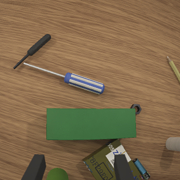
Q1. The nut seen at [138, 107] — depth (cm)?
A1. I'd say 33.0 cm.

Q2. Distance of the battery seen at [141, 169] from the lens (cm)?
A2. The battery seen at [141, 169] sits about 29.5 cm away.

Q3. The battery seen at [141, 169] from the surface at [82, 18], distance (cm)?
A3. Roughly 33.9 cm in a straight line.

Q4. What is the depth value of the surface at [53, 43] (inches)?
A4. 13.3 in from the camera.

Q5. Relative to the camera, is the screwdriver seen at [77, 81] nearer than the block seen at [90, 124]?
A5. No.

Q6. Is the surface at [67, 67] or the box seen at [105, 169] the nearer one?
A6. The box seen at [105, 169] is closer to the camera.

